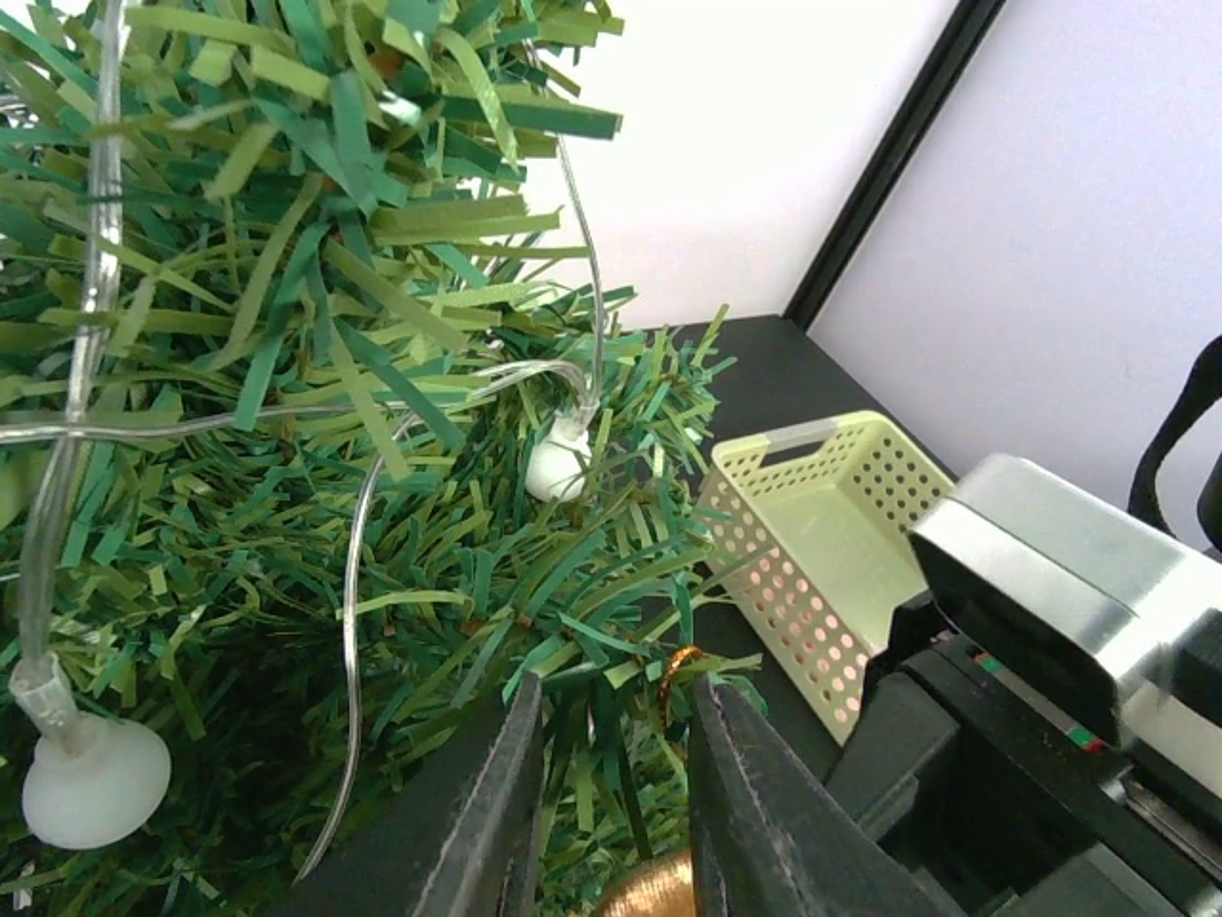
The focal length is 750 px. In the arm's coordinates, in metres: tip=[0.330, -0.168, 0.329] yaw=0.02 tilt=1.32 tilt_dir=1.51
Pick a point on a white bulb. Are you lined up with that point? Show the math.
White bulb: pixel (96, 784)
Where the gripper would land if it went straight down: (596, 759)
Offset right in the picture ≈ -0.060 m
Offset up in the picture ≈ -0.009 m
Picture right, in the arm's axes = (cos(yaw), sin(yaw)) = (cos(0.02), sin(0.02)) = (1.000, 0.020)
Picture up, in the arm's axes = (-sin(yaw), cos(yaw)) = (-0.020, 1.000)
Move = offset right × picture right + offset up × picture up = -0.060 × (1.000, 0.020) + (-0.009) × (-0.020, 1.000) = (-0.060, -0.010) m
Target = tip + move = (0.330, -0.168) + (-0.060, -0.010) = (0.270, -0.178) m
Length of the move = √((-0.060)² + (-0.010)²) = 0.061 m
Lined up (within 0.02 m)? 0.061 ≥ 0.02, so no
